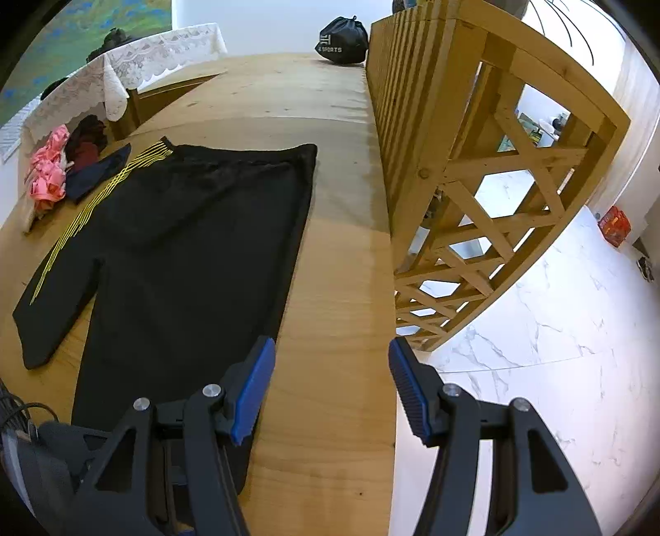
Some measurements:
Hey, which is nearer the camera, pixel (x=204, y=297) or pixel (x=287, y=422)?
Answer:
Pixel (x=287, y=422).
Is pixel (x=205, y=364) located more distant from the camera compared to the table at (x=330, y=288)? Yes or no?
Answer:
No.
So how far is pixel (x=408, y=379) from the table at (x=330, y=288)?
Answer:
17.2 cm.
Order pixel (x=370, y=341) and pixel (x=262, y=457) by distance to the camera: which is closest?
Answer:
Pixel (x=262, y=457).
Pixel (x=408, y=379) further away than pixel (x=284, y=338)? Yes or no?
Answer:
No.
